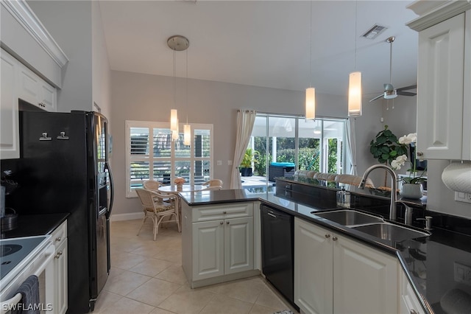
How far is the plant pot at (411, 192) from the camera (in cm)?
188.4
